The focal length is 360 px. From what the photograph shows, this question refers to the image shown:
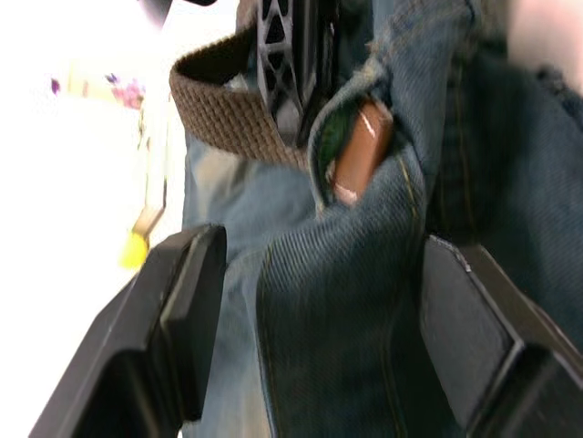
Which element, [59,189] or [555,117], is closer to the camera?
[555,117]

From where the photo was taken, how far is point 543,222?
0.093 m

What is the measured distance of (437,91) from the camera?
9.4 centimetres

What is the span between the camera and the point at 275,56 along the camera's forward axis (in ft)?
0.434

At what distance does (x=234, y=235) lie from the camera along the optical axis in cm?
29.2

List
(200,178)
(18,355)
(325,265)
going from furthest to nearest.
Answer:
1. (18,355)
2. (200,178)
3. (325,265)

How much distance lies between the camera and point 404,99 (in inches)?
3.68

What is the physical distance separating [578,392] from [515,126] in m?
0.081

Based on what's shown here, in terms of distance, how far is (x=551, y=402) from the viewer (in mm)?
53

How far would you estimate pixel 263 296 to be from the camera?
8.5 centimetres

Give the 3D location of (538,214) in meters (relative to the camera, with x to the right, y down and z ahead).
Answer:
(0.067, -0.001, 0.095)

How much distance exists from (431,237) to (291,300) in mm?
35

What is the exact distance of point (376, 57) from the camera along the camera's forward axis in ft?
0.325

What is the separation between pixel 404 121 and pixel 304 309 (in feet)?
0.179

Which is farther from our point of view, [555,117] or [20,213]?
[20,213]

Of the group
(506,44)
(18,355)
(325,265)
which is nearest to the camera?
(325,265)

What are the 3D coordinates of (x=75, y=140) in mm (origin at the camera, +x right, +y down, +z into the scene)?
(-423, -151, 696)

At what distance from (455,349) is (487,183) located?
0.187ft

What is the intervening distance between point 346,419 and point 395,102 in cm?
8.3

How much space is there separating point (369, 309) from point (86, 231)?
2.223ft

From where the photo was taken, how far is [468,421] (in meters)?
0.065

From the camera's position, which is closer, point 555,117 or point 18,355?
point 555,117

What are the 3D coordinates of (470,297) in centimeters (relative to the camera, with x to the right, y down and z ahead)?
(3.3, 1.5, 6.5)
